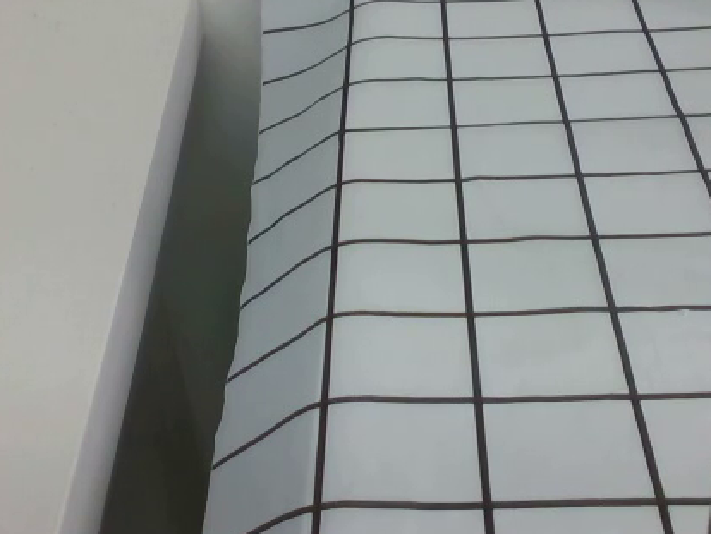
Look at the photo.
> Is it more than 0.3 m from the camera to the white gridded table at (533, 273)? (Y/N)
Y
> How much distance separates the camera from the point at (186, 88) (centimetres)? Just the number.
55
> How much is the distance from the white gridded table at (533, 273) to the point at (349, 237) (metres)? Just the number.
0.08
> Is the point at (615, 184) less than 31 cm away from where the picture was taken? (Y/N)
N
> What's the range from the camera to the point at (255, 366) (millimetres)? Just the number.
400
